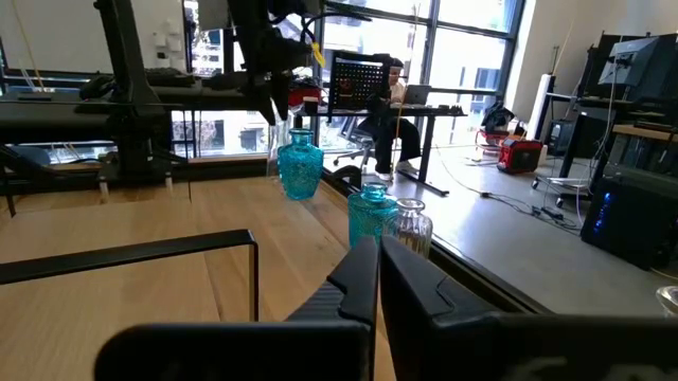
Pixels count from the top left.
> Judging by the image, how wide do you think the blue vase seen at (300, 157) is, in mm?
About 84 millimetres.
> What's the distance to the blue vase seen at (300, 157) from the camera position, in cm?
About 62.9 centimetres.
